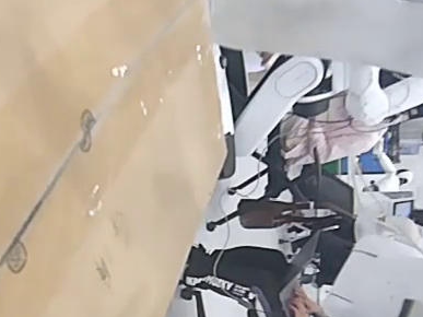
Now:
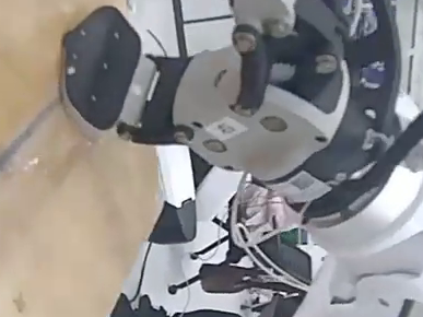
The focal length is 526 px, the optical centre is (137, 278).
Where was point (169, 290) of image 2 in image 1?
[208, 227]
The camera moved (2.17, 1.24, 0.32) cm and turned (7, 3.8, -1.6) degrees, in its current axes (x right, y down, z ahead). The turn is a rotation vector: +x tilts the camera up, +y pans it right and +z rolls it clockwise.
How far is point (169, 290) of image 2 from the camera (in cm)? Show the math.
Same point in image 1: (208, 227)
Lens distortion: small
Corrected for the turn = (208, 227) rotated by (-7, -3.8, 1.6) degrees = (173, 293)
Parallax in x = 173 - 169 = 4 px, too small to triangulate
Depth by eye: about 296.9 cm
